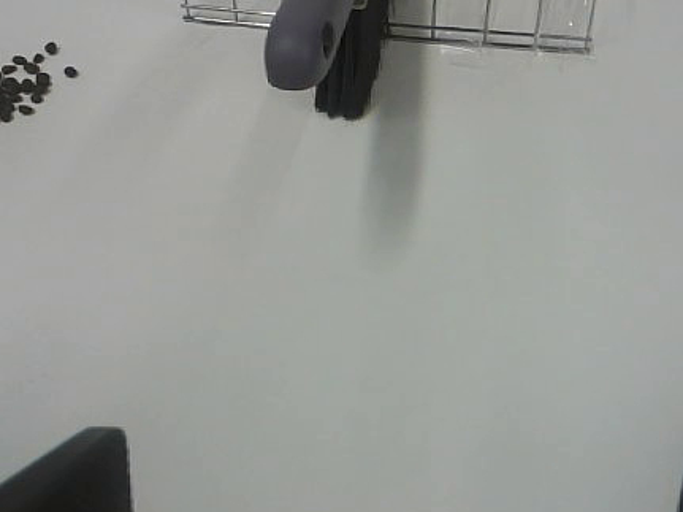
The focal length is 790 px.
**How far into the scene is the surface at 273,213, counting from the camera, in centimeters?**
approx. 47.8 centimeters

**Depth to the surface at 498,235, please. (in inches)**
approx. 18.0 inches

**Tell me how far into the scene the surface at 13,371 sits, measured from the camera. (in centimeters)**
approx. 41.7 centimeters

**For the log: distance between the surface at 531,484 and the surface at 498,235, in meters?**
approx. 0.154 meters

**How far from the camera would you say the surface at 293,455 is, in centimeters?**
approx. 37.6 centimeters

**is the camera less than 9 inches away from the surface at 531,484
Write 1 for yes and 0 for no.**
0

